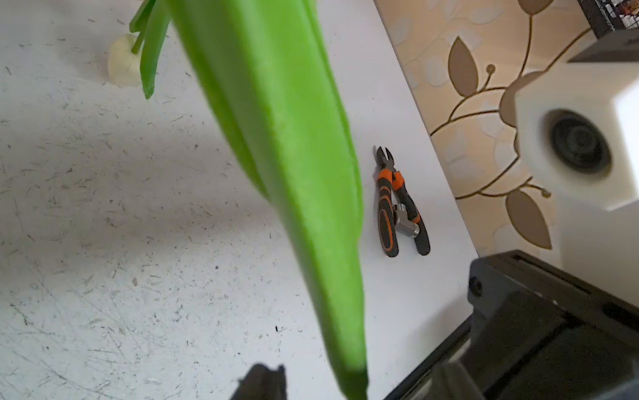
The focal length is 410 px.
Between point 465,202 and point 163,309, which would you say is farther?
point 465,202

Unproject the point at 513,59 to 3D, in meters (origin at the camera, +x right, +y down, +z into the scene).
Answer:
(0.352, -0.239, 0.684)

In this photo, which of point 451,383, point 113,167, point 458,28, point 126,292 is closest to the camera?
point 451,383

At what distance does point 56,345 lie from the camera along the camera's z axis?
29.9 cm

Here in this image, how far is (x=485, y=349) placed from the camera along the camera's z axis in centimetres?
12.3

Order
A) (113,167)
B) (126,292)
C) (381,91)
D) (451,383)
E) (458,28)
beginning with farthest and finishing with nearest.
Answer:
(458,28) > (381,91) > (113,167) > (126,292) > (451,383)

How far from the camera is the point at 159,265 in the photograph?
35.6cm

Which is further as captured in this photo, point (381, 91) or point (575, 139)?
point (381, 91)

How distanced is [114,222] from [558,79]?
0.334 metres

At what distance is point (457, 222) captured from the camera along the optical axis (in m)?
0.685

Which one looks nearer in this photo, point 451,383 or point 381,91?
point 451,383

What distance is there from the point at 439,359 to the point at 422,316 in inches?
2.20

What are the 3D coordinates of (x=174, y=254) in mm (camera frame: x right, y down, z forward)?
(-121, 41, 366)

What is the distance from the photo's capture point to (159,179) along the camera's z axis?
0.378 metres

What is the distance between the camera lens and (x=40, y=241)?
31.0cm

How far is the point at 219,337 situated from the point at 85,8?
30.5cm

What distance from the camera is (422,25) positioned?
0.793 metres

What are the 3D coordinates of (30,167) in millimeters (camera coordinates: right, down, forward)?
(-210, -24, 318)

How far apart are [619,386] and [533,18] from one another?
2.327 feet

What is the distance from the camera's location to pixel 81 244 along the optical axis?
325 millimetres

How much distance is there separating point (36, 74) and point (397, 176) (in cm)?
42.3

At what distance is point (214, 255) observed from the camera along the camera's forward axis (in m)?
0.389

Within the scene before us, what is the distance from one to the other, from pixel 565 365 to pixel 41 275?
12.68 inches
